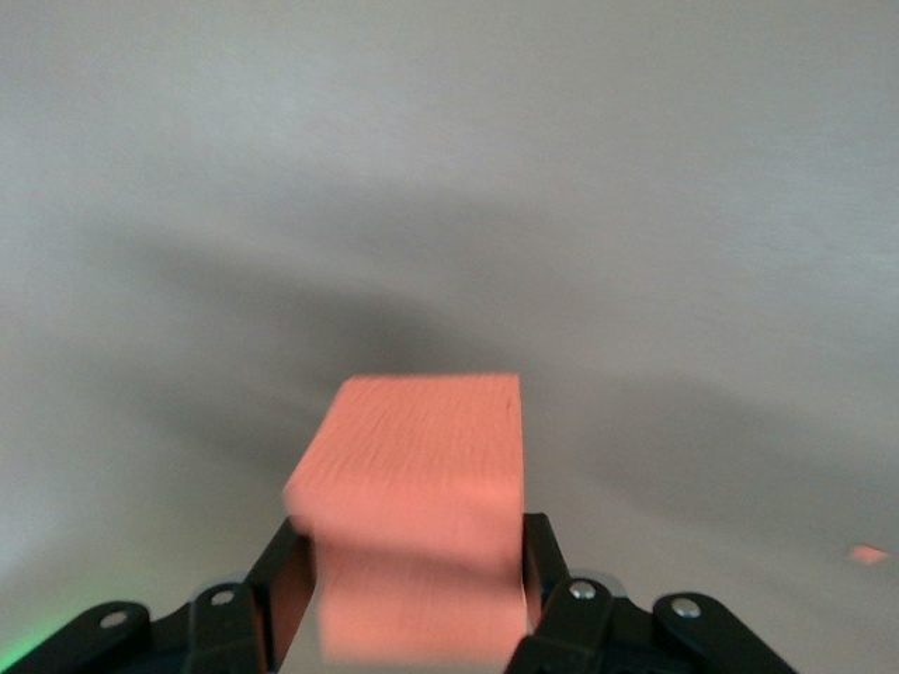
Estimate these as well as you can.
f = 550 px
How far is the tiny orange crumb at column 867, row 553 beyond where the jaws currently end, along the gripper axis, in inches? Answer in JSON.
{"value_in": 5.0}

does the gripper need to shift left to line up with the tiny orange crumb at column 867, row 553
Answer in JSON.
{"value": false}

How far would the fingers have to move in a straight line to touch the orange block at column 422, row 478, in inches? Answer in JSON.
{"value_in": 1.3}

